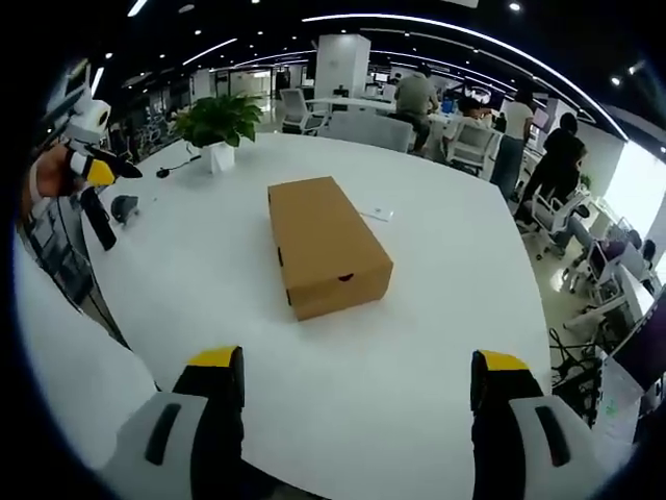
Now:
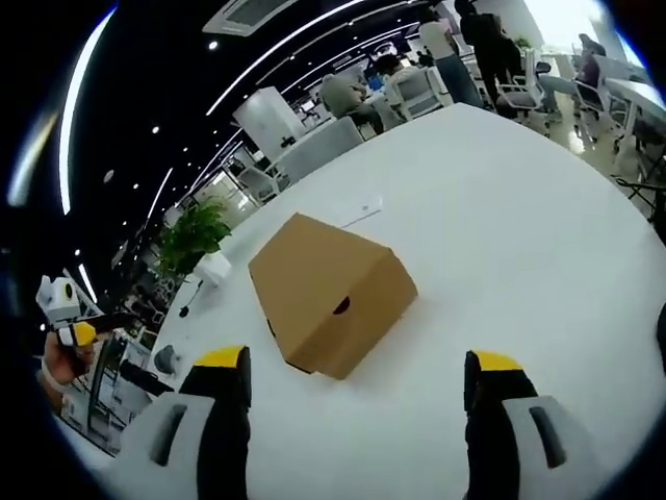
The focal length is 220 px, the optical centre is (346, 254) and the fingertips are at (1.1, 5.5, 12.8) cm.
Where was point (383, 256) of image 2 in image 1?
[387, 265]
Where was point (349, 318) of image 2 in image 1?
[341, 285]
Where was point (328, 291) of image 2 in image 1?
[340, 261]
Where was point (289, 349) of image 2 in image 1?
[294, 283]
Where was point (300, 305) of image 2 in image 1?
[313, 255]
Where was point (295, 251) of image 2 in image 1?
[320, 209]
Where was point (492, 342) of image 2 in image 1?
[415, 359]
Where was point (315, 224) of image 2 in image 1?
[343, 199]
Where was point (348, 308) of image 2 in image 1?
[347, 281]
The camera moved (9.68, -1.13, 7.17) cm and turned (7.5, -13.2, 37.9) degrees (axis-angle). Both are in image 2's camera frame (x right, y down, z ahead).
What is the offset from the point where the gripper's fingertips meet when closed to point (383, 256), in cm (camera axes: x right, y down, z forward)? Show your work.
Match in image 1: (387, 265)
Lens distortion: small
With the camera's turn undone = (387, 265) rotated by (-7.5, 13.2, -37.9) degrees = (447, 247)
Disparity in x = 447 - 383 = 64 px
Pixels from centre = 447 - 346 = 101 px
Depth = (focal length * move right - pixels from centre * move ahead) / disparity = (220 * 9.68 - 101 * 7.17) / 64 = (2129.6 - 724.17) / 64 = 1405.43 / 64 = 22.0 cm
Right of the camera = (x - centre x) * depth / focal length = (383 - 346) * 22.0 / 220 = 3.7 cm
Down from the camera = (y - centre y) * depth / focal length = (256 - 254) * 22.0 / 220 = 0.2 cm
Offset = (right, down, depth) - fingertips = (3.7, 0.2, 22.0) - (1.1, 5.5, 12.8) = (2.6, -5.3, 9.2) cm
Between the fingers? no
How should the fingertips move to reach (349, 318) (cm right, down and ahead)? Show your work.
Match in image 1: (341, 285)
Lens distortion: small
With the camera's turn undone = (341, 285) rotated by (-7.5, 13.2, -37.9) degrees = (420, 294)
Disparity in x = 420 - 349 = 71 px
Pixels from centre = 420 - 346 = 74 px
Depth = (focal length * move right - pixels from centre * move ahead) / disparity = (220 * 9.68 - 74 * 7.17) / 71 = (2129.6 - 530.58) / 71 = 1599.02 / 71 = 22.5 cm
Right of the camera: about 0.2 cm
Down from the camera: about 6.8 cm
Offset = (right, down, depth) - fingertips = (0.2, 6.8, 22.5) - (1.1, 5.5, 12.8) = (-0.9, 1.3, 9.7) cm
Between the fingers? no
